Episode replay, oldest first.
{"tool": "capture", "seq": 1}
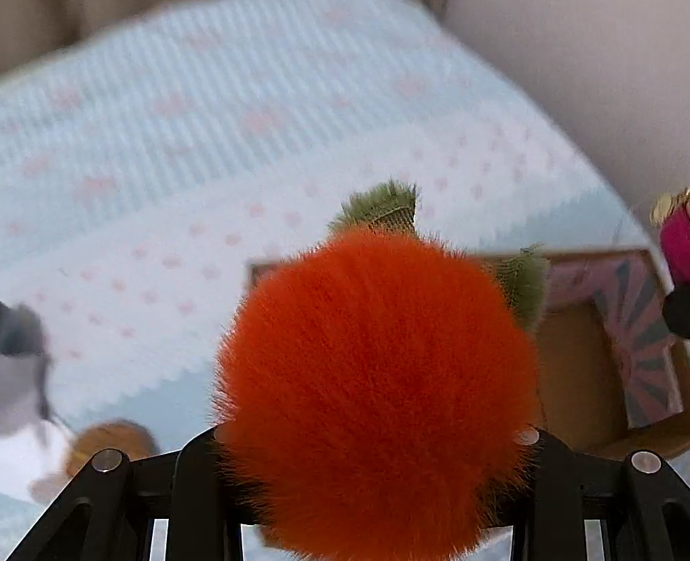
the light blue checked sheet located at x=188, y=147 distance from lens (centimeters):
44.3
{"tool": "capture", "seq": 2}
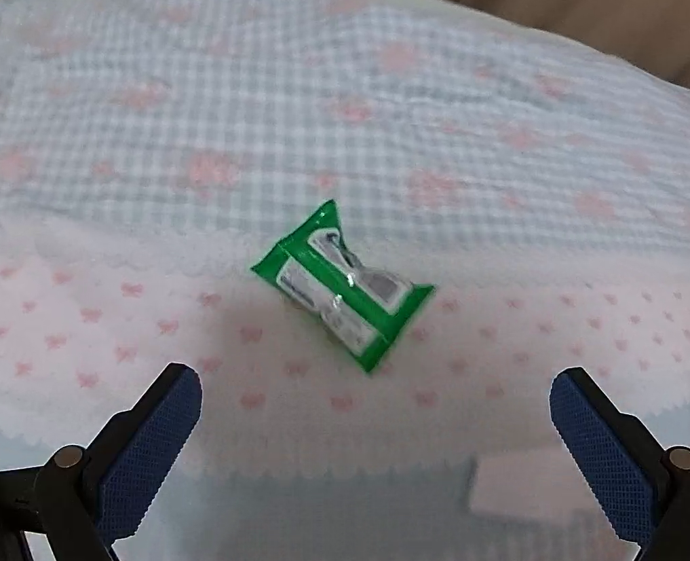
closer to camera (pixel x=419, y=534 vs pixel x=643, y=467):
pixel x=643, y=467
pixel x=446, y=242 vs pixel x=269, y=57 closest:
pixel x=446, y=242
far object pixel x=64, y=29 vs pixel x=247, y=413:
pixel x=64, y=29
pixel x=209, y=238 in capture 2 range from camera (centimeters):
31.8
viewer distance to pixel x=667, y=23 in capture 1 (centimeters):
33.8
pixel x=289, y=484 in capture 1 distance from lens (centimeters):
6.3
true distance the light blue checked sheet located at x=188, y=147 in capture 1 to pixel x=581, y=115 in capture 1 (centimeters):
58.6
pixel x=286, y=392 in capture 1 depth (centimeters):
6.5
